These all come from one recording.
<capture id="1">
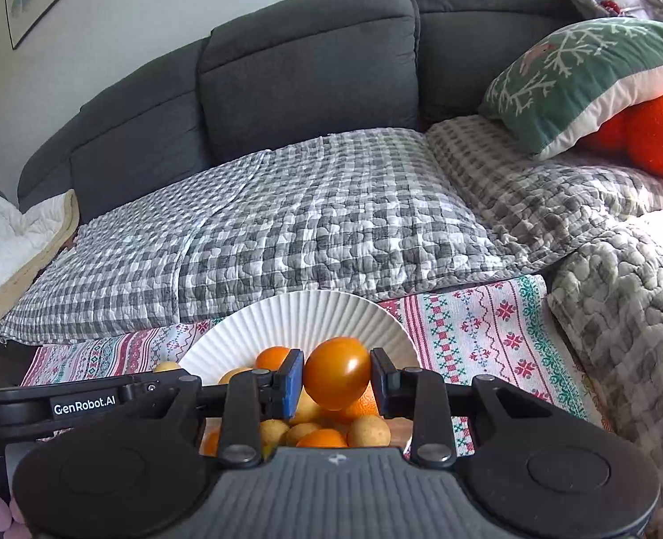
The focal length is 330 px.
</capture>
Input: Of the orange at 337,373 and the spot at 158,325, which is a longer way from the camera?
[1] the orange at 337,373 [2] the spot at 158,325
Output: 2
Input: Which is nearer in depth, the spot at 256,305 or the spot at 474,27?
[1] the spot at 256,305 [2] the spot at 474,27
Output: 1
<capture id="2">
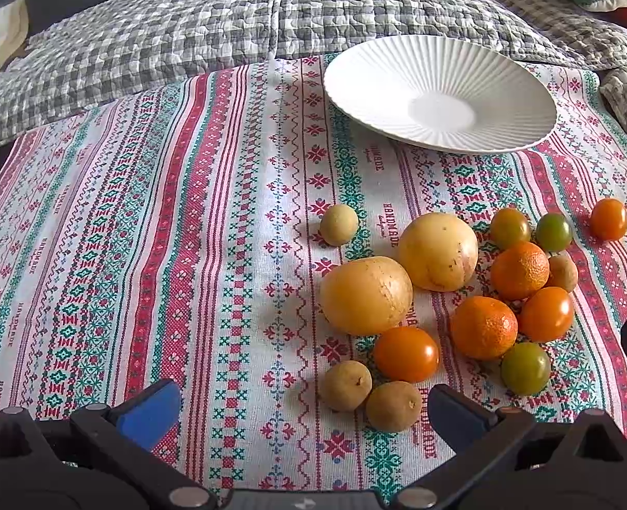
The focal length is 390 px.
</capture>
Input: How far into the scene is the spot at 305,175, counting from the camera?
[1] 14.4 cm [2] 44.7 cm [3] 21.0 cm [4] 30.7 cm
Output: 4
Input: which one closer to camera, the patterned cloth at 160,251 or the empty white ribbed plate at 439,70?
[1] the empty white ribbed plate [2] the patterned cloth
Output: 2
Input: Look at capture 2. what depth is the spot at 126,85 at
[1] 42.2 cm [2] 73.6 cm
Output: 1
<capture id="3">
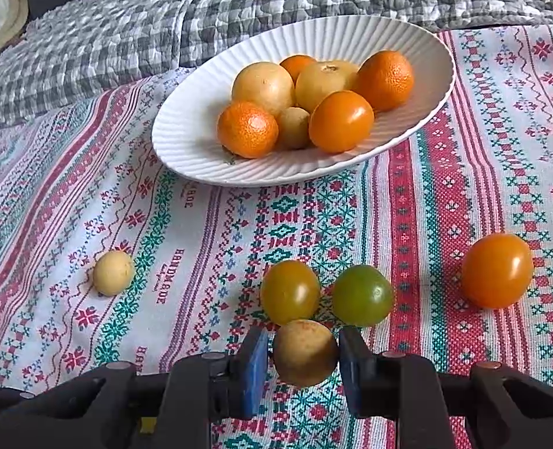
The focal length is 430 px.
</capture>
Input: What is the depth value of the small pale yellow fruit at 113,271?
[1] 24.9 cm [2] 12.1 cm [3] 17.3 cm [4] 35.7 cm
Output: 1
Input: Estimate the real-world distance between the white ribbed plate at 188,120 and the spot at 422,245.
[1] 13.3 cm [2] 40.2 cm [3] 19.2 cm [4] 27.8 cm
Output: 3
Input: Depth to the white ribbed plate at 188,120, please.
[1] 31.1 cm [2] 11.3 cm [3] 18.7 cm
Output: 1
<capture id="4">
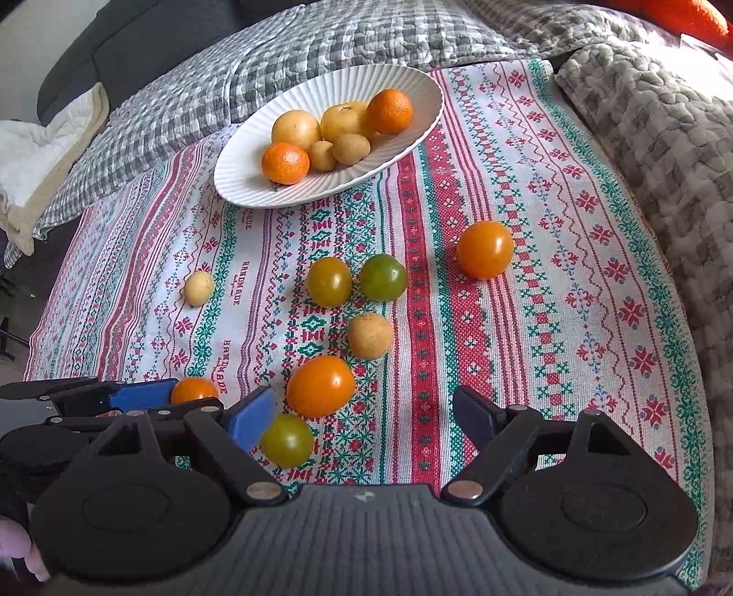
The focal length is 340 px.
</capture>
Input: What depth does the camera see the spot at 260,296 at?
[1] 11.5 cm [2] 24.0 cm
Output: 2
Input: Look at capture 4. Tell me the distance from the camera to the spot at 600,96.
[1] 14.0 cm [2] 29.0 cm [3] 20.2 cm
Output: 3
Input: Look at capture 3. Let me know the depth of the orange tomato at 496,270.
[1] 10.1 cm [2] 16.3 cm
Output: 2
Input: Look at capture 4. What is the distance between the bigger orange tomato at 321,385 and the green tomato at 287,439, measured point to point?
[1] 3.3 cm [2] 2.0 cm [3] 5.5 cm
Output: 1
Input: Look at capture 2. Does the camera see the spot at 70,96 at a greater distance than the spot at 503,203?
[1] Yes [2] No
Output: 1
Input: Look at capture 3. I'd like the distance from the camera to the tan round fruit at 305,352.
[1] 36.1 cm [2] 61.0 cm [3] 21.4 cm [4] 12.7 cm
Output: 4
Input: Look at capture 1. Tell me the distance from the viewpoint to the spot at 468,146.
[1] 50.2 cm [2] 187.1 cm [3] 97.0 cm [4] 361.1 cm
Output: 1
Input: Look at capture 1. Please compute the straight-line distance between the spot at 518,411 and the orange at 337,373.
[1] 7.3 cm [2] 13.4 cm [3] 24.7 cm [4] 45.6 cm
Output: 1
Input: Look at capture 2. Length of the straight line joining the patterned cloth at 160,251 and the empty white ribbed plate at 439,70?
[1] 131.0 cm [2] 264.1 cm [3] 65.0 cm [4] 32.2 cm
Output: 4
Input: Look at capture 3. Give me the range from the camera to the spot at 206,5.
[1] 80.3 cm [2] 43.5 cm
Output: 2
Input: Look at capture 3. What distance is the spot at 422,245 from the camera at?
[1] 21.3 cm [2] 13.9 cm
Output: 1
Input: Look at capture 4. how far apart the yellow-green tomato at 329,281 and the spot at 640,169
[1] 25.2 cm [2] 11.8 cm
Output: 1
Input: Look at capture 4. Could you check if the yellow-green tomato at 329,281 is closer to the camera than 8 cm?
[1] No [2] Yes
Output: 1
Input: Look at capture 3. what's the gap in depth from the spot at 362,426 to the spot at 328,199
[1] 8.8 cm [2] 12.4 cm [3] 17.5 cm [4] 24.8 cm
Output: 1
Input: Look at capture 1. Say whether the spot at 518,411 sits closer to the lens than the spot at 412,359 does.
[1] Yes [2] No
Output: 1
